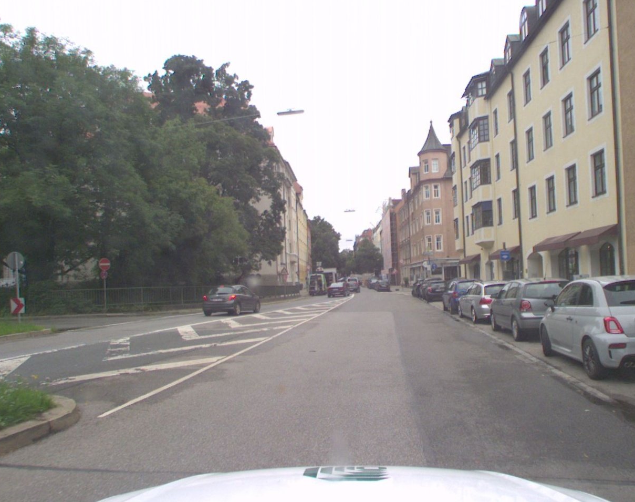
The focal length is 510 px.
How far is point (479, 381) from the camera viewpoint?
24.3 feet

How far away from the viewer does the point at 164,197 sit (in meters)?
30.8

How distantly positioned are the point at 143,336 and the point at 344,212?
4750 centimetres

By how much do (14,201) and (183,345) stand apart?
14.4 m

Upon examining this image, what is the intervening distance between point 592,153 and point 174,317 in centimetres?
2026

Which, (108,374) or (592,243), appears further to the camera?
(592,243)

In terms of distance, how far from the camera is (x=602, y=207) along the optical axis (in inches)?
836

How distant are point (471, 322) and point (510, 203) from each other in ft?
63.0

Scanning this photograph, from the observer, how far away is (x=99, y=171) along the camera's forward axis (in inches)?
976

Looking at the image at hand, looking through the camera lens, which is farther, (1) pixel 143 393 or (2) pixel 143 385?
(2) pixel 143 385

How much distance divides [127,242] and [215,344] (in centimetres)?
1619

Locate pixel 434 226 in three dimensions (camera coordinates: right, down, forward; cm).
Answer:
(1527, -301, 6537)

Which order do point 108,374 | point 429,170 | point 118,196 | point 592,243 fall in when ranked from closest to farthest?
point 108,374
point 592,243
point 118,196
point 429,170

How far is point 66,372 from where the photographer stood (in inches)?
358

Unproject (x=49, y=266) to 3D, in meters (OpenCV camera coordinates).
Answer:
(-17.38, 1.05, 33.94)

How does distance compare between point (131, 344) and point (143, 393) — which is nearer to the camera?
point (143, 393)

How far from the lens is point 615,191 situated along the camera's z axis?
20096 millimetres

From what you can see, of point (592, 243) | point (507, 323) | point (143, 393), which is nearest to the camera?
point (143, 393)

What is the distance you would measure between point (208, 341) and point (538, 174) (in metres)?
22.7

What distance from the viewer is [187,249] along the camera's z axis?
38.0 m

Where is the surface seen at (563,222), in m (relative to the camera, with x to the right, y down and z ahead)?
(12.49, -1.42, 25.30)

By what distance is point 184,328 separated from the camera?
17.7 meters

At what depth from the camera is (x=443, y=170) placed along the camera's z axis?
65897 millimetres
